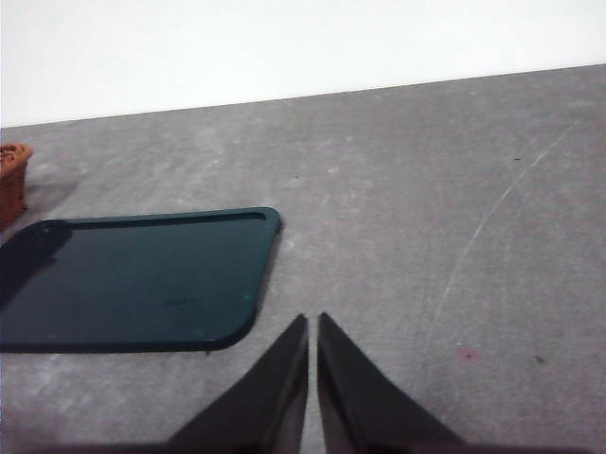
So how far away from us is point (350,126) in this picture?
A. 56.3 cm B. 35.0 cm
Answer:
A
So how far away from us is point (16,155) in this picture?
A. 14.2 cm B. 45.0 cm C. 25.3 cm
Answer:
B
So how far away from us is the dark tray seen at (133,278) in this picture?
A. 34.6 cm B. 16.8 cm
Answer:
A
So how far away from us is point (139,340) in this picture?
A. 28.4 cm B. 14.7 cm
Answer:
A
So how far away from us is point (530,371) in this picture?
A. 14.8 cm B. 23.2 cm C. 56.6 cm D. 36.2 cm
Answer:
B
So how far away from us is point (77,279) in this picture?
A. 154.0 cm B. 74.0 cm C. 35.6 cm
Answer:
C
